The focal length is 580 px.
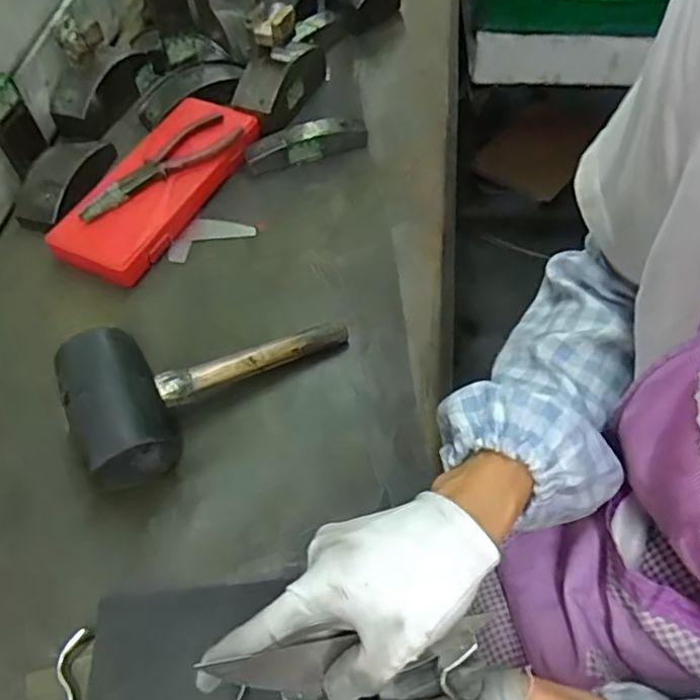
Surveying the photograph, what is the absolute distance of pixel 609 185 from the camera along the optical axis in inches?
13.21

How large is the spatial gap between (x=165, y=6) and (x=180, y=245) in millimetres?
459

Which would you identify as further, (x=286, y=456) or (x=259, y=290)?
(x=259, y=290)

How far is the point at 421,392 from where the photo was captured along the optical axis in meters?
0.494

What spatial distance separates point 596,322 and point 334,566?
222mm

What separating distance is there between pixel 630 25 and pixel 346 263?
35.57 inches

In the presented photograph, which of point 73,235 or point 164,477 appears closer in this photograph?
point 164,477

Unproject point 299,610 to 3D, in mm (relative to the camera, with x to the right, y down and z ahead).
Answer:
(-23, 119, 258)

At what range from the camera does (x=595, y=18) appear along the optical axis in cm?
112.1

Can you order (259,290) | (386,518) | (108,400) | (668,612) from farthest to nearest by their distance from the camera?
(259,290) > (108,400) > (668,612) > (386,518)

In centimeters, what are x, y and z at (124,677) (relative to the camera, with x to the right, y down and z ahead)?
(-14.5, 21.2, 36.0)

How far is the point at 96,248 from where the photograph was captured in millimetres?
558

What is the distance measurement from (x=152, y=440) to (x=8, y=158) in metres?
0.381

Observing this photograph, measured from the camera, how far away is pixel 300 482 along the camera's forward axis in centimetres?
44.5

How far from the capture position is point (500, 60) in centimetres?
118.5

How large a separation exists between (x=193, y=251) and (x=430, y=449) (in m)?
0.314

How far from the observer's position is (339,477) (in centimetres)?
44.7

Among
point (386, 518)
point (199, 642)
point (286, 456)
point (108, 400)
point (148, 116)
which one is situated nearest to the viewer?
point (386, 518)

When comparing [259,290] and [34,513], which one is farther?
[259,290]

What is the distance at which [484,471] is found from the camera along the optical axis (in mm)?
311

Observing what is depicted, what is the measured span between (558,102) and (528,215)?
0.953ft

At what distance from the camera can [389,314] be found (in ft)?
1.798

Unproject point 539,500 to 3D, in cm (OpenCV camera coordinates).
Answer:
(10.2, 8.1, 31.3)
